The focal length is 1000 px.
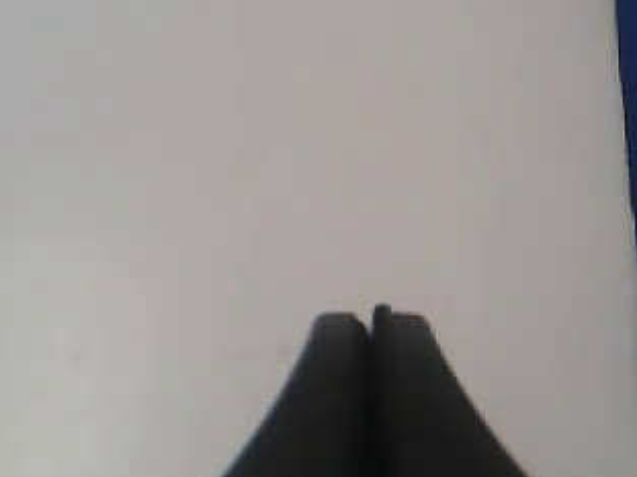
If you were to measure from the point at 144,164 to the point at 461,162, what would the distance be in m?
0.121

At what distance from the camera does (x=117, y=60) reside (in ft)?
1.304

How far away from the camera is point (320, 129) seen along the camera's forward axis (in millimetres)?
385

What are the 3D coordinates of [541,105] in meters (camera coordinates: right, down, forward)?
(0.086, -0.051, 0.383)

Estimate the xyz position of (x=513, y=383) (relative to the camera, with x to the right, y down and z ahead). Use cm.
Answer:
(6.8, 5.0, 35.6)

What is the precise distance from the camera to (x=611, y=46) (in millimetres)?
388

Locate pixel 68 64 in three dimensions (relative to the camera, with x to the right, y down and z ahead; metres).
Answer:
(-0.099, -0.069, 0.399)

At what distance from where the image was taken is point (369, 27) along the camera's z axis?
0.395 m

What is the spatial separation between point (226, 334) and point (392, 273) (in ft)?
0.207

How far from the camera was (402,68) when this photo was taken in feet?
1.279

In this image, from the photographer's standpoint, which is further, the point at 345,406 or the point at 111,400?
the point at 111,400

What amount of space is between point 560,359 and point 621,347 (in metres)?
0.022

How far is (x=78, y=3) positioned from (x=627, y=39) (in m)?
0.219

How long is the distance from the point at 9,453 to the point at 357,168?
15.6cm

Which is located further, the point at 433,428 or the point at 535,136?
the point at 535,136

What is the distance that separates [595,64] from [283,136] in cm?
12.5

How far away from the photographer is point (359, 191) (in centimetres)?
37.8

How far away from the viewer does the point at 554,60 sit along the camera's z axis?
1.270 ft

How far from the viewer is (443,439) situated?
89mm

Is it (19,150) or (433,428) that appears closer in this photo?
(433,428)

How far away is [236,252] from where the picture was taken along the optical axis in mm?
375
